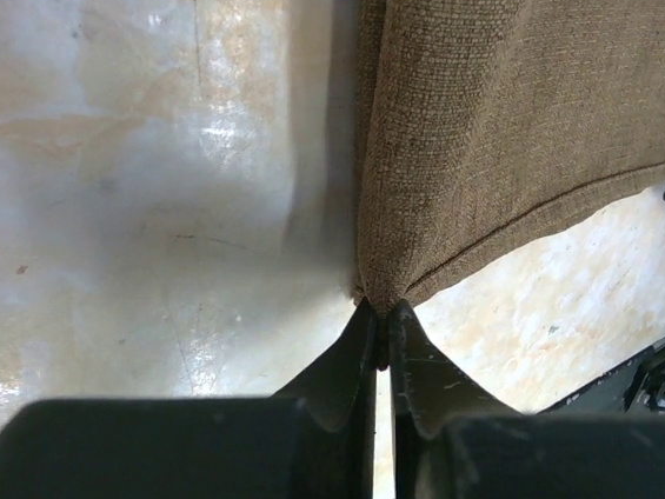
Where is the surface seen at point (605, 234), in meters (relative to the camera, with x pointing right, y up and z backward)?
(0.147, 0.008, -0.259)

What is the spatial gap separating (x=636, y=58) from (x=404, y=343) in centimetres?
16.3

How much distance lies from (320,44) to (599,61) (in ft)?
0.389

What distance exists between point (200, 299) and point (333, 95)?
0.060 meters

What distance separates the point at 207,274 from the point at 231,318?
0.055 ft

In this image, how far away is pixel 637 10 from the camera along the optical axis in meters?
0.175

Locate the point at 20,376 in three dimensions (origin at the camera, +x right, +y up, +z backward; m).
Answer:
(-0.066, -0.027, -0.114)

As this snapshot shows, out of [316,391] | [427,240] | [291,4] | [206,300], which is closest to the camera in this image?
[316,391]

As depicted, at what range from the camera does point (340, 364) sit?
0.095 metres

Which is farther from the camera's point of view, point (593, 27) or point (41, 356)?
point (593, 27)

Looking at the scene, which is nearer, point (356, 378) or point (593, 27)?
point (356, 378)

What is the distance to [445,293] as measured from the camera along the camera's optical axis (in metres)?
0.195

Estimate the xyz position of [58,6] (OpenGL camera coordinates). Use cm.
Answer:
(-4.5, 4.0, -8.7)

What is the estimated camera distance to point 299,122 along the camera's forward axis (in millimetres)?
123

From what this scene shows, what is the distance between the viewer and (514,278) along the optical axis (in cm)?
22.2

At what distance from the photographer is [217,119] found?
111mm

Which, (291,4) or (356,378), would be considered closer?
(356,378)

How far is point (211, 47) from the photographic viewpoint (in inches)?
4.09

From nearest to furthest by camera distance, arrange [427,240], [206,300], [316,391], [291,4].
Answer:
[316,391] < [291,4] < [206,300] < [427,240]

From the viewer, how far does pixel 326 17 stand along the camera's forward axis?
11.4 cm

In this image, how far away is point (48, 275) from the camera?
0.353ft

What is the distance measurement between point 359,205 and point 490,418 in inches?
4.31

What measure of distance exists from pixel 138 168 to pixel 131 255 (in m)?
0.020
